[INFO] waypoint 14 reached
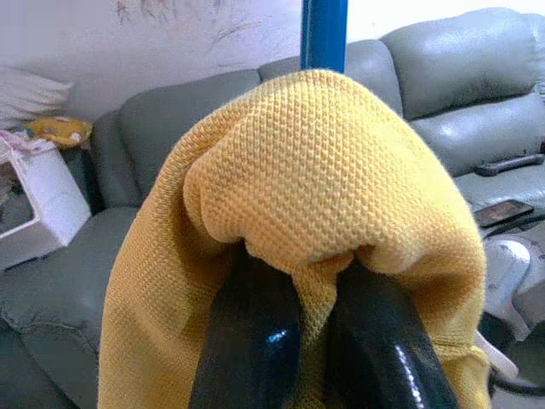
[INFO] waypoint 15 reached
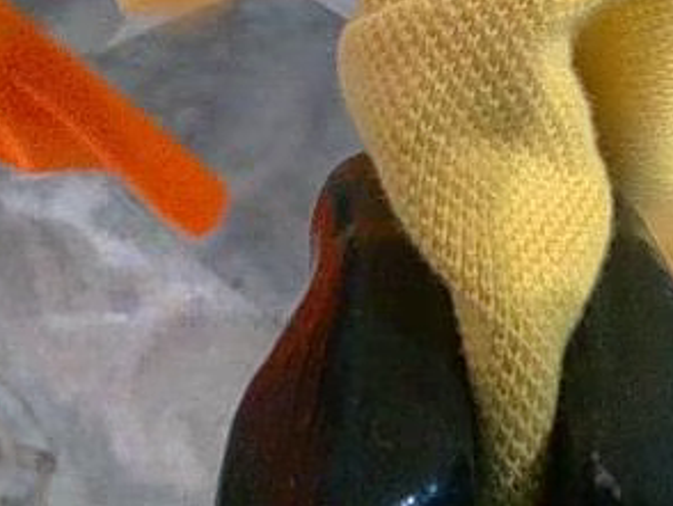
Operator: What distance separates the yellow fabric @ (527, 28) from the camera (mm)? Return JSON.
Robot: {"estimate_mm": 57}
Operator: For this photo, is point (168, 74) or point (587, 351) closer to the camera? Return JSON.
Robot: {"estimate": "point (587, 351)"}
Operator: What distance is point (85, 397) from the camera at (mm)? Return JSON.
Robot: {"estimate_mm": 865}
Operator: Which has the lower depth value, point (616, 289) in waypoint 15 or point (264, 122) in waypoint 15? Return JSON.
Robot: {"estimate": "point (616, 289) in waypoint 15"}
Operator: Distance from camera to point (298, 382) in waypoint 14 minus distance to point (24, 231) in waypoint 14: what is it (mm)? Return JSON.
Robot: {"estimate_mm": -815}
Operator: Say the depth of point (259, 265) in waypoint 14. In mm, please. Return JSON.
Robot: {"estimate_mm": 72}
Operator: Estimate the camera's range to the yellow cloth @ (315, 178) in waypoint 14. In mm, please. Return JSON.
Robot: {"estimate_mm": 57}
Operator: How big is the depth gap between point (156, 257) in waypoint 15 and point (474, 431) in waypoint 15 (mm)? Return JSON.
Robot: {"estimate_mm": 834}
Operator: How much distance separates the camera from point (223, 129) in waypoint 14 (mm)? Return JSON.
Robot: {"estimate_mm": 65}
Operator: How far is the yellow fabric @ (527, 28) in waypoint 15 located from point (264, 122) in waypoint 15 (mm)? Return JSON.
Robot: {"estimate_mm": 878}
